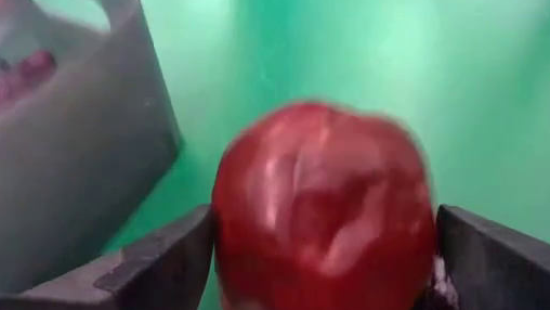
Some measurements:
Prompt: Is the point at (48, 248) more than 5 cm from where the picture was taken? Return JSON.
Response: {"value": true}

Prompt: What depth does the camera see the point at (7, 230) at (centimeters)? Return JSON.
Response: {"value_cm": 11}

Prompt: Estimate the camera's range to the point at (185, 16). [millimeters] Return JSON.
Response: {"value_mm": 269}

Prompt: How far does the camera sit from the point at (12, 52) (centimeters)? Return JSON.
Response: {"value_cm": 21}

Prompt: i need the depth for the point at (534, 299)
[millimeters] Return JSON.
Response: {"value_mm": 65}

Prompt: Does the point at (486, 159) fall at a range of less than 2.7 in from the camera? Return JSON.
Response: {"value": false}

